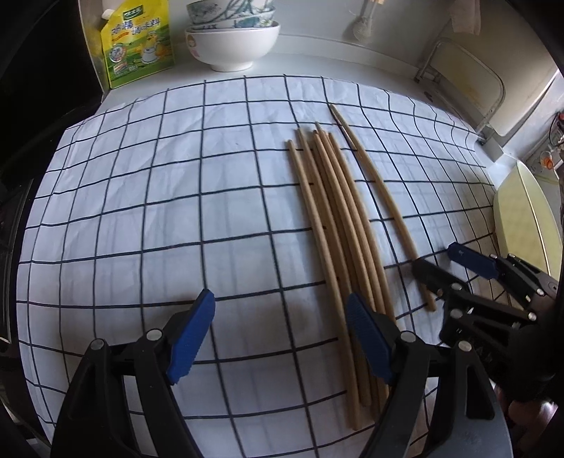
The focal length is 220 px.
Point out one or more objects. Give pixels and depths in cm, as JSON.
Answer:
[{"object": "checked cloth", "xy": [141, 211], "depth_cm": 14.2}, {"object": "counter", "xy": [317, 60], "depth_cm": 29.8}]

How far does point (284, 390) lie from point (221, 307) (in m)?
0.066

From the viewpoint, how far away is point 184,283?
12.7cm

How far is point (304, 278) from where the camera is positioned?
138mm

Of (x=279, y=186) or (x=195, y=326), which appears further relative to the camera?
(x=279, y=186)

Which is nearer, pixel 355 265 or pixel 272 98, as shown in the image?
pixel 355 265

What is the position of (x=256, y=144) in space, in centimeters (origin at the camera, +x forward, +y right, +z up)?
(17.9, -2.2, 8.1)

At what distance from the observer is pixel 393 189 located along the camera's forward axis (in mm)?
181

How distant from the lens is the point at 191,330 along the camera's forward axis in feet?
0.272

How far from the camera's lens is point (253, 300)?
0.129 metres

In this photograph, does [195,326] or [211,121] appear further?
[211,121]

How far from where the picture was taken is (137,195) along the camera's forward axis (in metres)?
0.147

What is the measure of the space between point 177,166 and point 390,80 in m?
0.441

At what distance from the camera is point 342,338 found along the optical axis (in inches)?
4.85

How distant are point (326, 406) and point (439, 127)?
38.8cm

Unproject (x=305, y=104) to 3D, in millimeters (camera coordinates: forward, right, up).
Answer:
(211, 28, 150)

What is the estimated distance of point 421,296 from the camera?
0.143 m

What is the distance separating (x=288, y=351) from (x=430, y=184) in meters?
0.222
